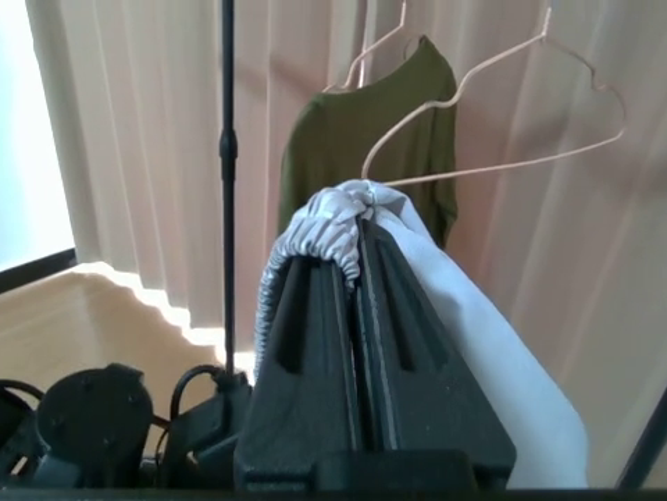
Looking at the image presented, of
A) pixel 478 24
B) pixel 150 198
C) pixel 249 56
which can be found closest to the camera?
pixel 478 24

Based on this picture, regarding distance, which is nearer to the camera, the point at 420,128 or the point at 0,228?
the point at 420,128

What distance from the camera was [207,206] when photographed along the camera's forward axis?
1.187 metres

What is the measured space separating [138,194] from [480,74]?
98.4 cm

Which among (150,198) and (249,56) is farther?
(150,198)

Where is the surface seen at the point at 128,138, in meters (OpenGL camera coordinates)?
(-0.555, 0.303, -1.199)

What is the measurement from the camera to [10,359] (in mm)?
1394

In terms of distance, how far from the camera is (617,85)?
634 millimetres

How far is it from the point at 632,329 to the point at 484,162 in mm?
352

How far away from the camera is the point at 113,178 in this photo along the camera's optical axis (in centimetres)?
128.9

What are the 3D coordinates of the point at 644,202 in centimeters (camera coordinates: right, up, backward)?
(44.4, 6.9, -66.5)

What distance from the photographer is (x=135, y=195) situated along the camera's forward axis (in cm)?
128.8

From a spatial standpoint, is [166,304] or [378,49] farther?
[166,304]

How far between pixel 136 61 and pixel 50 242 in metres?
1.004

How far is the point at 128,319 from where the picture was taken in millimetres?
1592

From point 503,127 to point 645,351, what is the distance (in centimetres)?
42.0

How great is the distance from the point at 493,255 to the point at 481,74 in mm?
304

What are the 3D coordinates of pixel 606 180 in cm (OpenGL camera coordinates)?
(40.1, 10.3, -68.2)

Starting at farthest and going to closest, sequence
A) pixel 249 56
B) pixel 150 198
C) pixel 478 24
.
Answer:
1. pixel 150 198
2. pixel 249 56
3. pixel 478 24

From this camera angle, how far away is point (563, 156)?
0.692 m

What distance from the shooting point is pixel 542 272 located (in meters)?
0.780

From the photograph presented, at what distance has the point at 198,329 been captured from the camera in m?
1.390

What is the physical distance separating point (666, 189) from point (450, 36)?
0.383 meters
